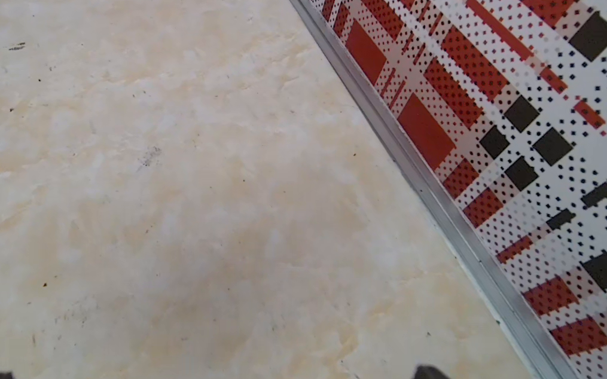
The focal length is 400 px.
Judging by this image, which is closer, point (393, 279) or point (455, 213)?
point (393, 279)

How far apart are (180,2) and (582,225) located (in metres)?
0.400

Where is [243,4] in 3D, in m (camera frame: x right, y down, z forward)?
(-0.070, -0.195, 0.442)

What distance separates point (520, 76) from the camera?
34.1 centimetres

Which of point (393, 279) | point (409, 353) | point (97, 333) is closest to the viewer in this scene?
point (97, 333)

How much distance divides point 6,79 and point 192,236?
23.6cm

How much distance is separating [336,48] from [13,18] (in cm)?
36.9

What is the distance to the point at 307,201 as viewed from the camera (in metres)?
0.336

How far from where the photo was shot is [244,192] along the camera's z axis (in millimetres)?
326

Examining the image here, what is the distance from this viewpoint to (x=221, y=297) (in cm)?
28.2

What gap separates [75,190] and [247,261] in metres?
0.146

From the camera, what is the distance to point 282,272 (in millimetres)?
302

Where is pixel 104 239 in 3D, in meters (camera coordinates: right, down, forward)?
(-0.149, 0.036, 0.278)

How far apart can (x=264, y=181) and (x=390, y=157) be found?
0.114 metres

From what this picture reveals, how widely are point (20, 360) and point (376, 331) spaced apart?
236 millimetres

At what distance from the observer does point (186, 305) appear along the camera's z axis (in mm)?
272

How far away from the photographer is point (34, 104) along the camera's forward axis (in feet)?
1.045

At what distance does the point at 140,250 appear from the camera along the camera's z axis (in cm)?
28.2

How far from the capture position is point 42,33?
14.19 inches

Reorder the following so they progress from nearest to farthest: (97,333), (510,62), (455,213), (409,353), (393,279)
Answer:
(97,333), (409,353), (393,279), (510,62), (455,213)

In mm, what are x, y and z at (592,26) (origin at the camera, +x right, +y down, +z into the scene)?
(171, -95, 292)

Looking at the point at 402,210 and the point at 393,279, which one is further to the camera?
the point at 402,210

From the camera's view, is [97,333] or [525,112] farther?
[525,112]
